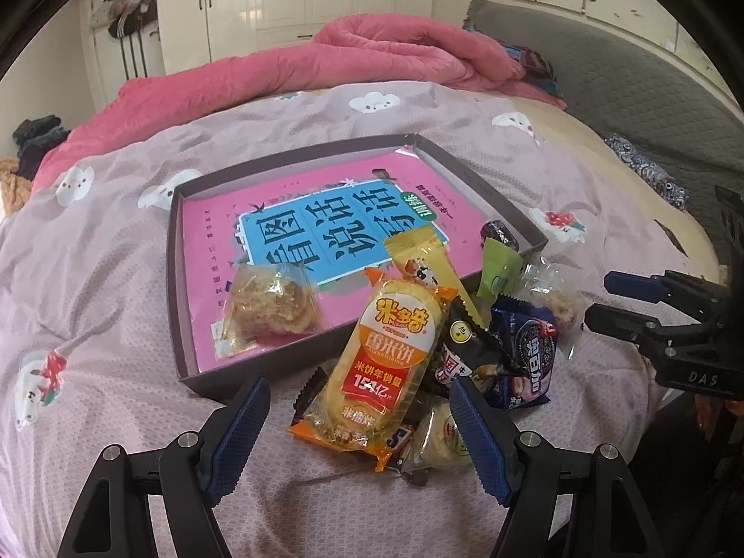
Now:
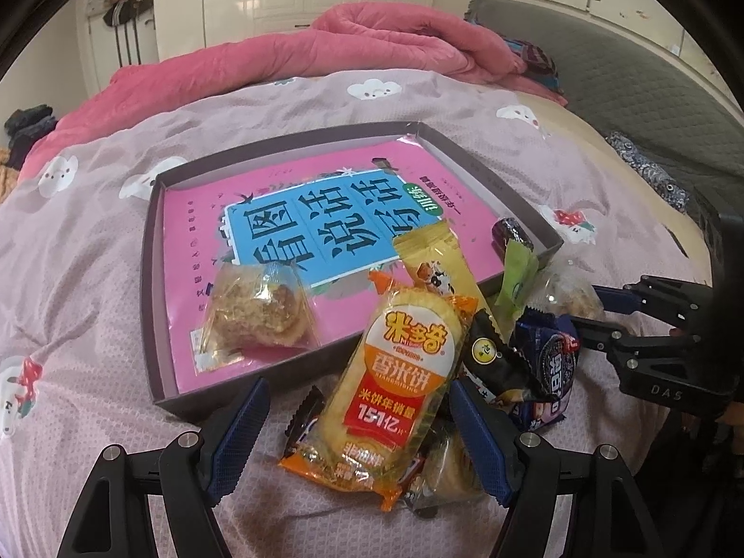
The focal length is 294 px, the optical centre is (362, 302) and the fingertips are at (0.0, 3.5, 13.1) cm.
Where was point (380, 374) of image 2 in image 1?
[372, 349]
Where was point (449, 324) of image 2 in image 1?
[431, 309]
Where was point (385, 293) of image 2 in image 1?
[377, 284]
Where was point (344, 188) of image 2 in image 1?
[346, 198]
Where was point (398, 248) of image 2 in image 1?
[389, 247]
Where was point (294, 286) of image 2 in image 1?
[302, 283]
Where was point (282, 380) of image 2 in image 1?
[291, 361]
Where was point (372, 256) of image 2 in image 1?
[372, 258]
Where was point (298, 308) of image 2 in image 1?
[306, 301]
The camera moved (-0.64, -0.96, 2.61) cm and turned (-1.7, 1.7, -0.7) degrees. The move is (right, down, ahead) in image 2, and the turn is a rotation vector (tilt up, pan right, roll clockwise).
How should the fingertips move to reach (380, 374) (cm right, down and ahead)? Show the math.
In image 1: (372, 349)
Lens distortion: small
Corrected for the turn = (372, 349) rotated by (1.7, -1.7, 0.7) degrees = (363, 340)
Parallax in y = 340 - 374 = -34 px
Pixels from centre = 340 - 302 = 38 px
Depth = (focal length · move down - pixels from centre · move ahead) / parallax = (294 · (-0.96) - 38 · 2.61) / (-34) = (-282.24 - 99.18) / (-34) = -381.42 / (-34) = 11.2 cm
Right of the camera = (x - centre x) · depth / focal length = (380 - 362) · 11.2 / 294 = 0.7 cm
Down from the camera = (y - centre y) · depth / focal length = (374 - 302) · 11.2 / 294 = 2.7 cm
From the fingertips = (right, down, depth) - fingertips = (0.7, 2.7, 11.2) - (0.0, 3.5, 13.1) = (0.7, -0.8, -1.9) cm
If I closed now, would that point be between the fingertips? maybe
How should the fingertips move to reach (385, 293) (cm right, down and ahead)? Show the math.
In image 1: (377, 284)
Lens distortion: small
Corrected for the turn = (377, 284) rotated by (1.7, -1.7, 0.7) degrees = (369, 275)
Parallax in y = 275 - 293 = -18 px
Pixels from centre = 275 - 302 = -27 px
Depth = (focal length · move down - pixels from centre · move ahead) / parallax = (294 · (-0.96) - (-27) · 2.61) / (-18) = (-282.24 - (-70.47)) / (-18) = -211.77 / (-18) = 11.8 cm
Right of the camera = (x - centre x) · depth / focal length = (385 - 362) · 11.8 / 294 = 0.9 cm
Down from the camera = (y - centre y) · depth / focal length = (293 - 302) · 11.8 / 294 = -0.4 cm
From the fingertips = (right, down, depth) - fingertips = (0.9, -0.4, 11.8) - (0.0, 3.5, 13.1) = (0.9, -3.9, -1.3) cm
If I closed now, would that point be between the fingertips? no
